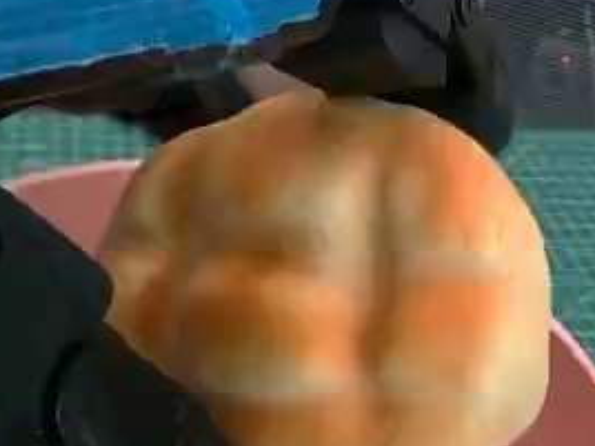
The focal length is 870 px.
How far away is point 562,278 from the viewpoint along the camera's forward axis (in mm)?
384

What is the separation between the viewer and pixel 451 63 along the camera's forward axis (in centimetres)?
13.8

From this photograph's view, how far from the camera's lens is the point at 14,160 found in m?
0.387

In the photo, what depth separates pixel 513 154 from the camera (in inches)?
18.05

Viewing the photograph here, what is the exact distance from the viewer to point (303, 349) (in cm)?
10.9

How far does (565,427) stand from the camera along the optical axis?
0.213m

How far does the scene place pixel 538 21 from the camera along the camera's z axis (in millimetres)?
1104

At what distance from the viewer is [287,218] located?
0.115m
